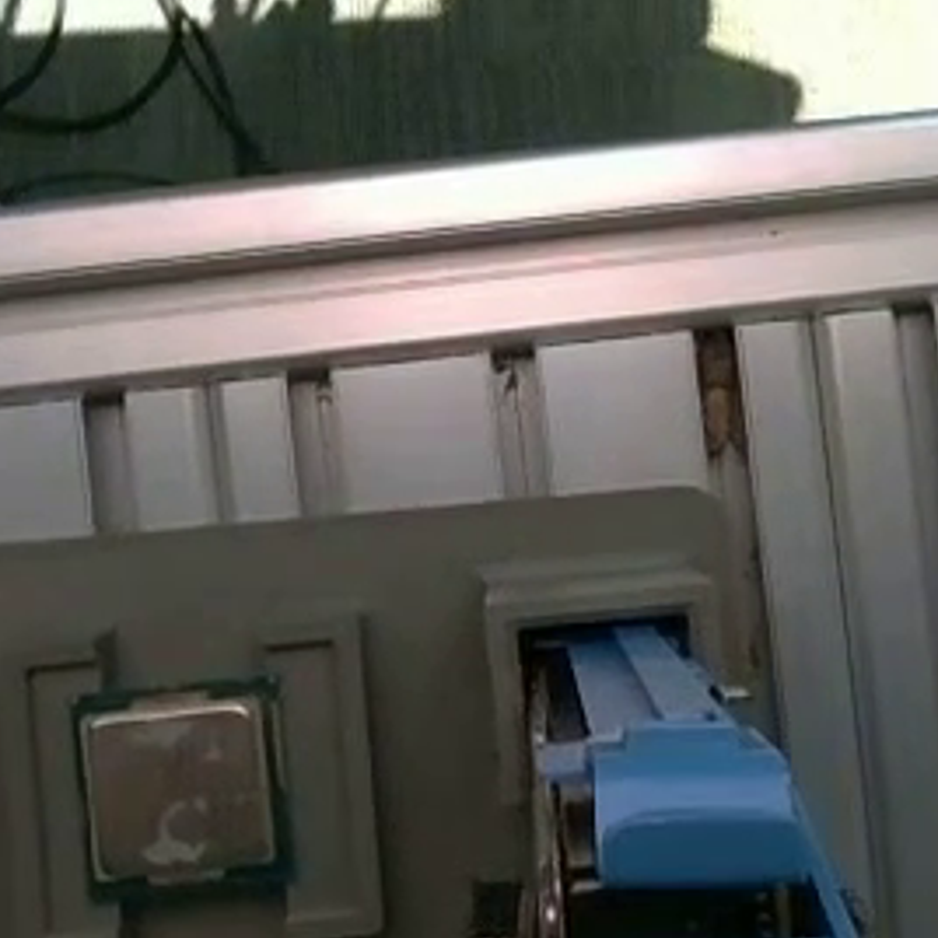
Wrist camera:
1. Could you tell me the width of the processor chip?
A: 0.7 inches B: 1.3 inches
B
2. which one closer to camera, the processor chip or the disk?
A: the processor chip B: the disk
B
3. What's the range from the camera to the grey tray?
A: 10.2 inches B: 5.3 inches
A
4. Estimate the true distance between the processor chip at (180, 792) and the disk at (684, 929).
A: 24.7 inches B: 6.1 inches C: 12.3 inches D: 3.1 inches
B
